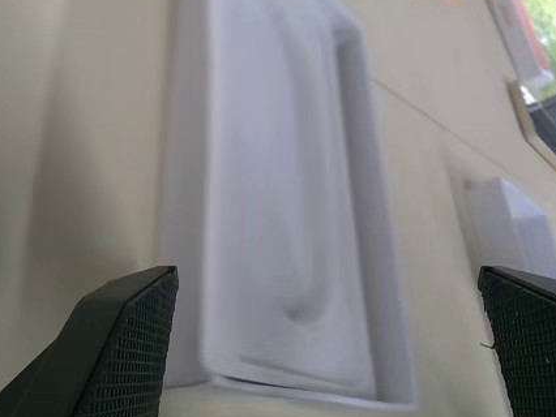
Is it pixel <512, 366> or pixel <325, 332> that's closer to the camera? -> pixel <512, 366>
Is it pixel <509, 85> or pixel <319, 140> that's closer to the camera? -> pixel <319, 140>
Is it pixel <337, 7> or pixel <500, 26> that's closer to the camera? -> pixel <337, 7>
